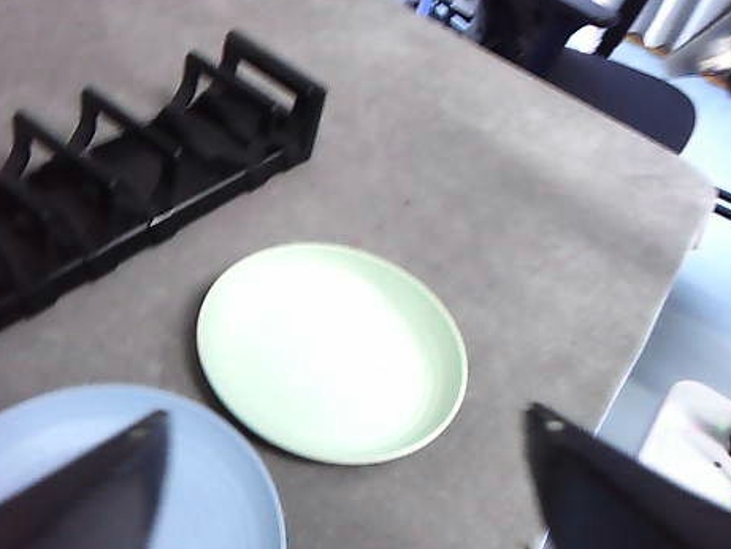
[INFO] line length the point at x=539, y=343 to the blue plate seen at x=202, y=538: 32.6 centimetres
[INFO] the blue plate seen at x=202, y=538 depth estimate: 40.9 centimetres
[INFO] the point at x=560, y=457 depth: 11.4 centimetres
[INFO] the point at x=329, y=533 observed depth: 43.9 centimetres
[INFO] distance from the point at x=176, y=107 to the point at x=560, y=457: 62.8 centimetres
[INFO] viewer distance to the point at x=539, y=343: 60.9 centimetres
